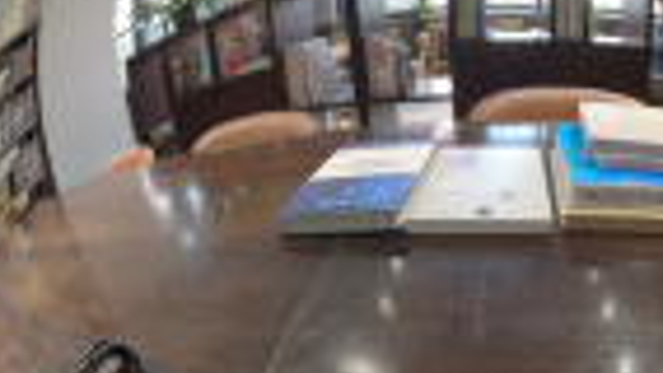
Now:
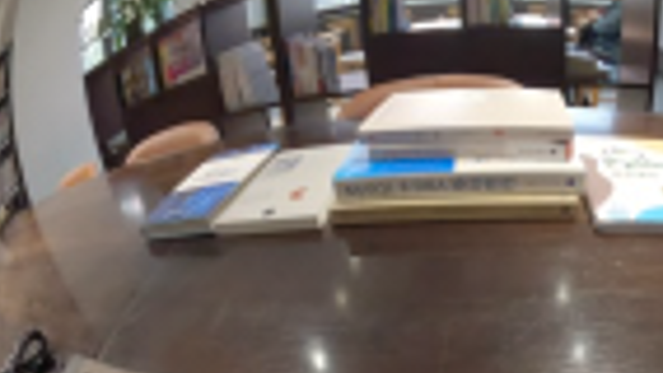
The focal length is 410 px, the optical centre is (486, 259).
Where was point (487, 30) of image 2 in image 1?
[573, 45]
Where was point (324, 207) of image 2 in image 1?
[552, 211]
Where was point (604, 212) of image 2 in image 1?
out of view
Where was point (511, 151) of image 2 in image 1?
out of view
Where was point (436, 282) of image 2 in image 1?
out of view
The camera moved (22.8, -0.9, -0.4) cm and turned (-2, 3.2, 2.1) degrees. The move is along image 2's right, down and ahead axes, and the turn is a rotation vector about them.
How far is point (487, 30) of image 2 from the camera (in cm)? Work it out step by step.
In image 1: (573, 45)
Lens distortion: too large to triangulate
Estimated depth ≈ 134.9 cm
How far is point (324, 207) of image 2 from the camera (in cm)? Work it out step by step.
In image 1: (552, 211)
Lens distortion: too large to triangulate
Estimated depth ≈ 43.9 cm
